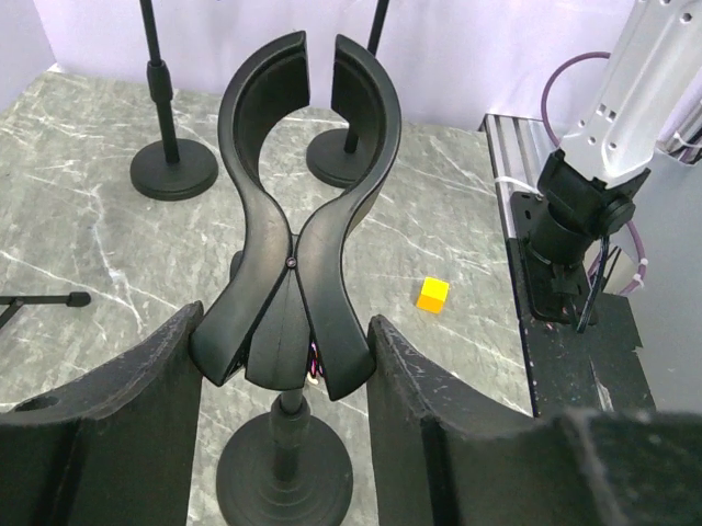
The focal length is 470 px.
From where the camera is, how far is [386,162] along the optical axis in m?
0.130

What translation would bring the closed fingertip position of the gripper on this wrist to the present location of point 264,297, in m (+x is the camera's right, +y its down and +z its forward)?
(-0.004, -0.009, -0.024)

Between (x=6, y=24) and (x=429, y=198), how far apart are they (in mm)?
641

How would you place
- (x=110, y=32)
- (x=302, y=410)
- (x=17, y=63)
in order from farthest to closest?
(x=110, y=32) > (x=17, y=63) > (x=302, y=410)

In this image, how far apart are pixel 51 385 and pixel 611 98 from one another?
54.5 cm

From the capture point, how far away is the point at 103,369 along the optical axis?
0.296ft

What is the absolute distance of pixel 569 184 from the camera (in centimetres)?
48.1

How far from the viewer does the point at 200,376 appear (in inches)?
5.12

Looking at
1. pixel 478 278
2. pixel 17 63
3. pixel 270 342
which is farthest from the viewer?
pixel 17 63

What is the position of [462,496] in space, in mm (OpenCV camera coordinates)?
(15, 31, 64)

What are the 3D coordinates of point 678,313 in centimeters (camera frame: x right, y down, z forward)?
(36.2, 5.7, 55.5)

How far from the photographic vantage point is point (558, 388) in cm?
47.3

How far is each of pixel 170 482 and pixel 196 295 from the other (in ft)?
1.308

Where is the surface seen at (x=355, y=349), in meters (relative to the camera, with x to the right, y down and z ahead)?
(0.001, 0.022, 0.123)

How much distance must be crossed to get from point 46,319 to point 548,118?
74.7 cm

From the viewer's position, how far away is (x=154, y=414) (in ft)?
0.297

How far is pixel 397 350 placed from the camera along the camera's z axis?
0.113m

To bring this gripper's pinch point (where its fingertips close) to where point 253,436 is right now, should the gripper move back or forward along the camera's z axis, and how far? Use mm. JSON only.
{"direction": "forward", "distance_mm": 243}

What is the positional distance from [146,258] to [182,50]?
39.0 centimetres

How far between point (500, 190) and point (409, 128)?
168 mm

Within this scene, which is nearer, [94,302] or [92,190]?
[94,302]

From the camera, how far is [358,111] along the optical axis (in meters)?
0.145

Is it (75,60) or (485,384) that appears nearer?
(485,384)

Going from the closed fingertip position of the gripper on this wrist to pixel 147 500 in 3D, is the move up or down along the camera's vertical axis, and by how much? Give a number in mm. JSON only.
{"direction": "down", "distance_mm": 28}

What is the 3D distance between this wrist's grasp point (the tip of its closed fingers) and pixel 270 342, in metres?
0.024

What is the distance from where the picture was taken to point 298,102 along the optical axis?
15.4 cm

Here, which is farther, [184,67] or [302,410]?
[184,67]
